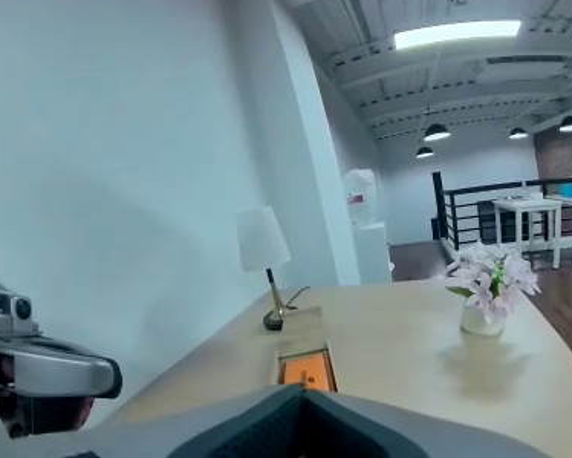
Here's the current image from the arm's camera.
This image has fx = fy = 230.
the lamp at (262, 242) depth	664 mm
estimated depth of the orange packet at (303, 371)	350 mm
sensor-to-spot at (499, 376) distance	256 mm
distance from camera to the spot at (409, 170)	5019 mm
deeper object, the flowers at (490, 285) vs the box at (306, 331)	the box
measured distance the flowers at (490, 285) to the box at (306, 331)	413 mm
